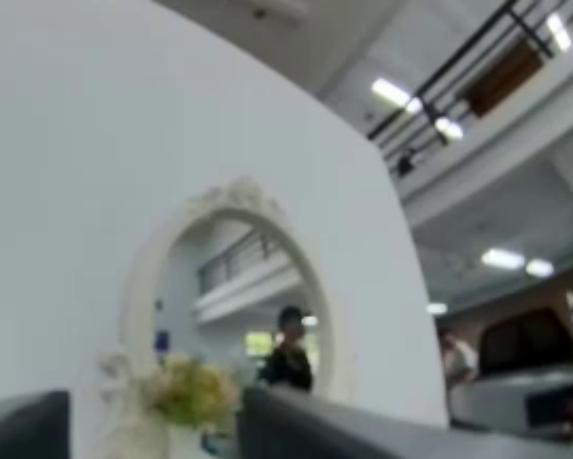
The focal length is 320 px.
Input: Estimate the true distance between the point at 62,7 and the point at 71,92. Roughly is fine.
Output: The Euclidean distance from the point at 62,7 to the point at 71,92 measures 51 cm.
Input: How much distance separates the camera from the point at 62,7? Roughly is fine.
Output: Relative to the camera, the point at 62,7 sits at a depth of 84 cm.
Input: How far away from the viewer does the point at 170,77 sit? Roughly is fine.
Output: The camera is separated from the point at 170,77 by 95 cm.
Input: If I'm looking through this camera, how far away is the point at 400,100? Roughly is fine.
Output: In this image, the depth of the point at 400,100 is roughly 611 cm.
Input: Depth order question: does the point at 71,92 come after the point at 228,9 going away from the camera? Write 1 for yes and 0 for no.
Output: 0
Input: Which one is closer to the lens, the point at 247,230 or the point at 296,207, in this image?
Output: Of the point at 247,230 and the point at 296,207, the one in front from the camera's view is the point at 247,230.
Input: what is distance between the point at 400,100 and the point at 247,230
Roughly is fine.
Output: Measured point to point, the point at 400,100 and the point at 247,230 are 619 cm apart.
